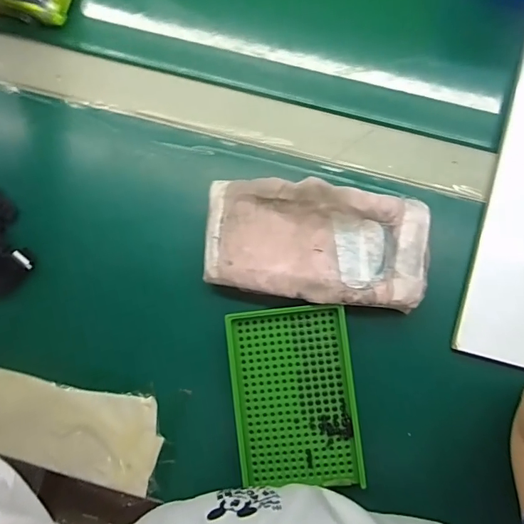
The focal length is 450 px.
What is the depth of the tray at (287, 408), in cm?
35.0
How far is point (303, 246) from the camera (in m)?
0.331
